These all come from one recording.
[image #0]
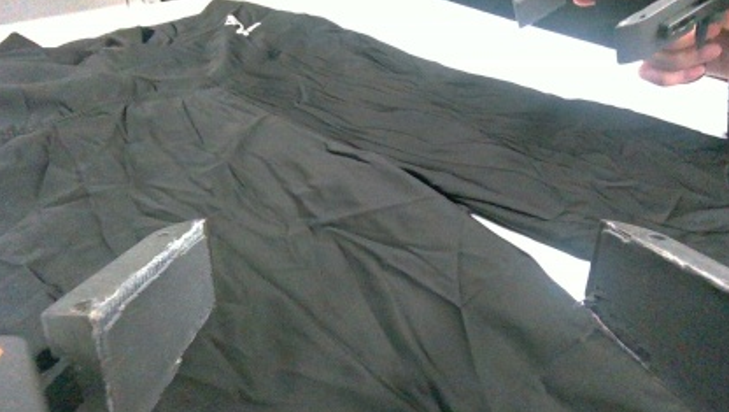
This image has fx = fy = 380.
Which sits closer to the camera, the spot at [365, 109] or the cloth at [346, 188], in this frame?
the cloth at [346, 188]
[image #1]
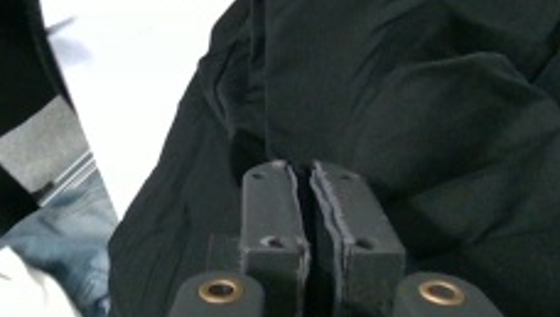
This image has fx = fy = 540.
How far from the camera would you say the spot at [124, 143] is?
about 273 mm
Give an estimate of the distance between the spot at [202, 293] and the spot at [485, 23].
about 161 mm
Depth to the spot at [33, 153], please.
about 1529 mm
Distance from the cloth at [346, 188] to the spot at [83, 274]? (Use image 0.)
about 124 mm
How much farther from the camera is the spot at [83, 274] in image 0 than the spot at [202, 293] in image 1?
89 mm
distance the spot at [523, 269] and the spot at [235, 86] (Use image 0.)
about 228 mm
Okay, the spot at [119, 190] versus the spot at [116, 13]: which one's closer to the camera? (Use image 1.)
the spot at [119, 190]
